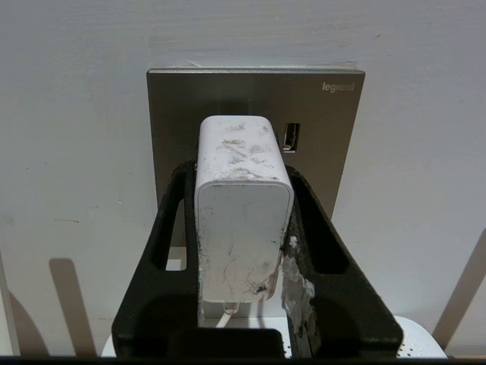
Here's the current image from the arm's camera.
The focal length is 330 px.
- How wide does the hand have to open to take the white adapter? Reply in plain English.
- 1.2 inches or so.
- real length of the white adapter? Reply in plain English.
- close to 2.7 inches
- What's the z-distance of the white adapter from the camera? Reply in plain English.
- I'd say 3.8 inches.
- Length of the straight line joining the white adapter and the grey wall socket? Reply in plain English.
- I'd say 2.3 inches.
